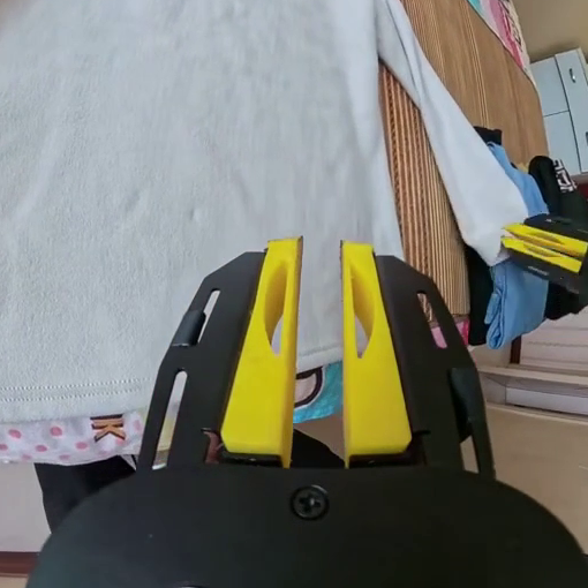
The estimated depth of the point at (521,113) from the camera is 29in.
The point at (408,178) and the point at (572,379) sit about 84in from each other.
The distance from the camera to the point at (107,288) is 7in.
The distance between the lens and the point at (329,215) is 11in.
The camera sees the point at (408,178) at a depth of 15in.
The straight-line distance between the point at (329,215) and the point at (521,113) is 37in.
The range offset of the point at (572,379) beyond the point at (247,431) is 58in.
